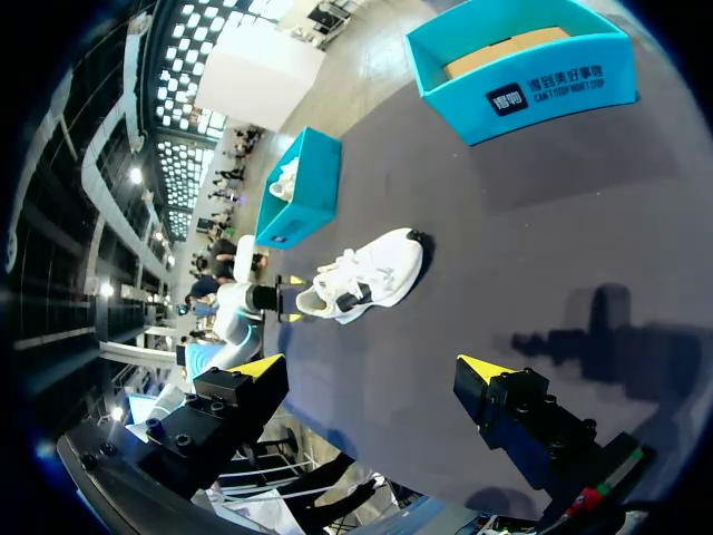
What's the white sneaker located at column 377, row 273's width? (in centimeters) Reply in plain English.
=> To grasp the white sneaker located at column 377, row 273, the gripper must open about 11.1 centimeters.
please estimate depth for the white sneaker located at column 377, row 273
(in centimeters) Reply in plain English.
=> The depth of the white sneaker located at column 377, row 273 is 37.1 centimeters.
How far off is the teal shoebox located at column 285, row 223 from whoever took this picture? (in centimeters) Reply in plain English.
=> In this image, the depth of the teal shoebox located at column 285, row 223 is roughly 66.1 centimeters.
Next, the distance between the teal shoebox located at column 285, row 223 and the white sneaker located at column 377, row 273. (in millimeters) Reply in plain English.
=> From the teal shoebox located at column 285, row 223 to the white sneaker located at column 377, row 273 it is 423 millimeters.
